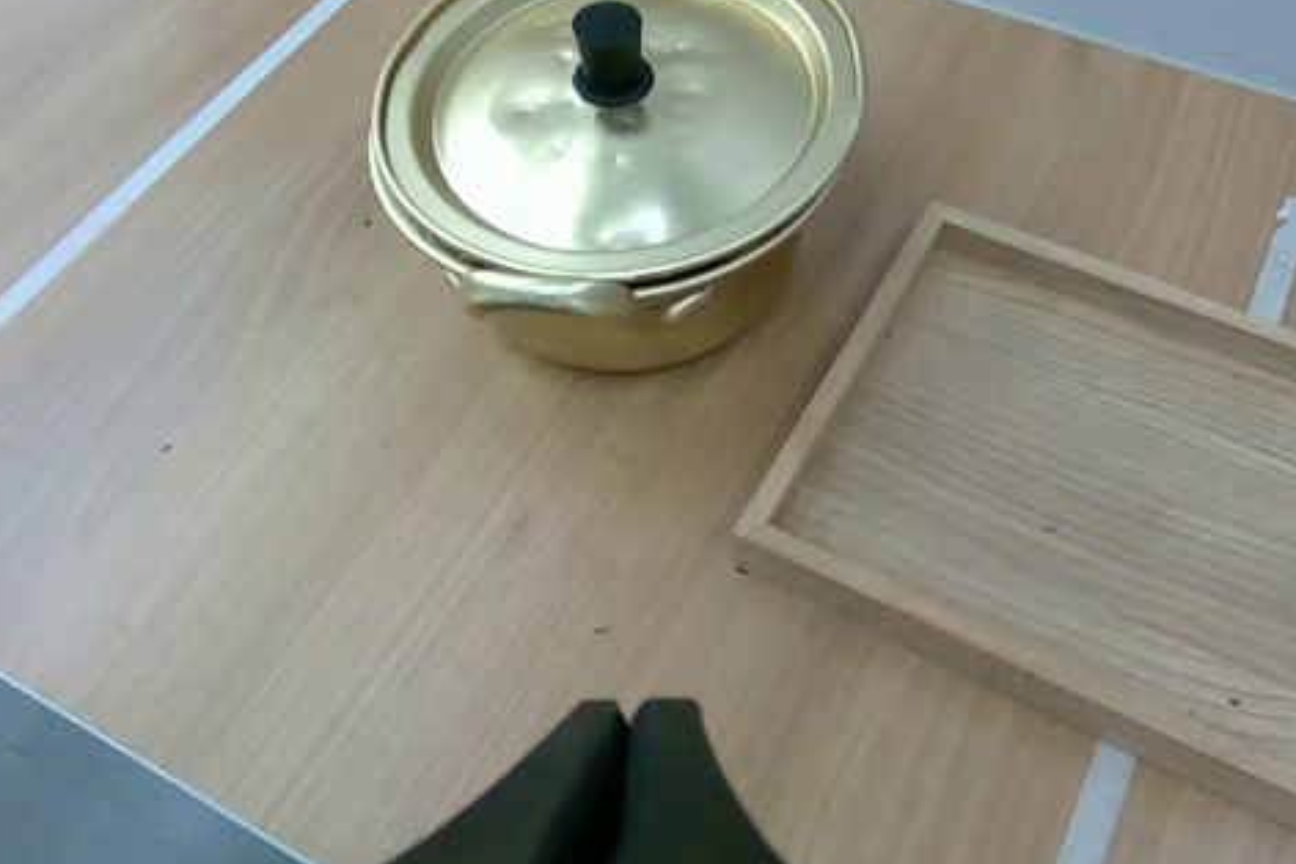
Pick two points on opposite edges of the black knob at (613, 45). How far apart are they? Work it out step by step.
True size ≈ 3.3 cm
Edges: (613, 1), (613, 105)
Size in pixels = 105 - 1 = 104 px
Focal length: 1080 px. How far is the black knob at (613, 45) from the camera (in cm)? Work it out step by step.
Depth = focal length * true size / size in pixels = 1080 * 3.3 / 104 = 34.3 cm
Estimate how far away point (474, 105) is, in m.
0.371
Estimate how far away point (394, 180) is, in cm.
35.1
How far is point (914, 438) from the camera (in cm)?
37.2
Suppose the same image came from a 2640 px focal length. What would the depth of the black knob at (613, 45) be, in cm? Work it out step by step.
Depth = focal length * true size / size in pixels = 2640 * 3.3 / 104 = 83.8 cm
